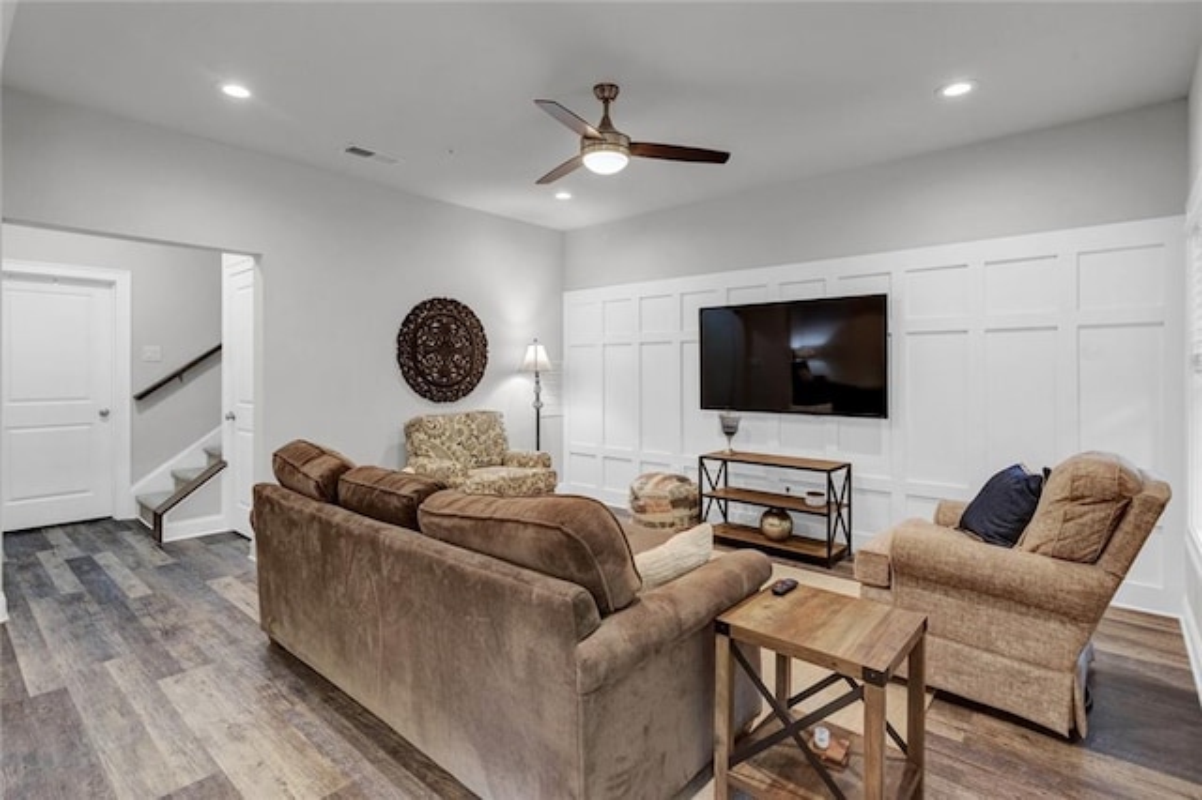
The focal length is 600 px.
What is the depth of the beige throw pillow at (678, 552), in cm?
194.6
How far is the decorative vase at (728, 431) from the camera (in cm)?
473.8
